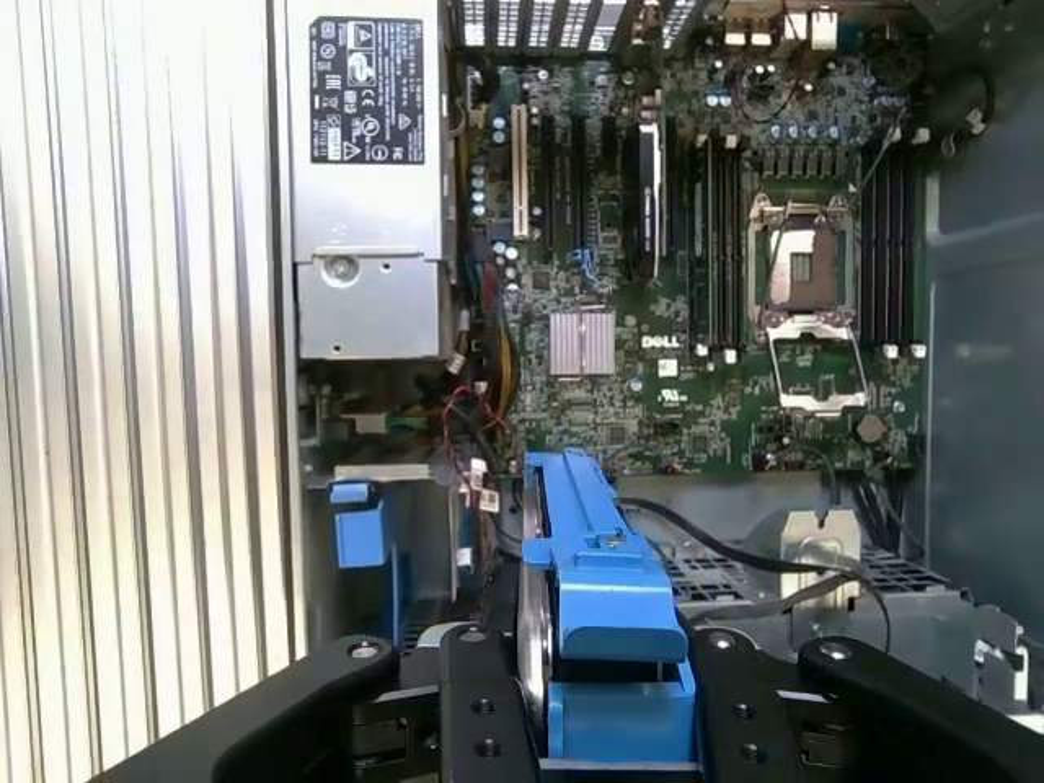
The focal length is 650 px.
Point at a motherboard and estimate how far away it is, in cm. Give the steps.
Location: (705, 232)
Edges: (692, 51), (704, 470)
Span in the image = √((704 - 692)² + (470 - 51)²) = 419 px
Physical span ≈ 29.2 cm
Depth = focal length × physical span / span in the image = 650 × 29.2 / 419 = 45.3 cm
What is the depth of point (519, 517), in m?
0.47
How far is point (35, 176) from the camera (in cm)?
44.4
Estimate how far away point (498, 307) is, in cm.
37.5
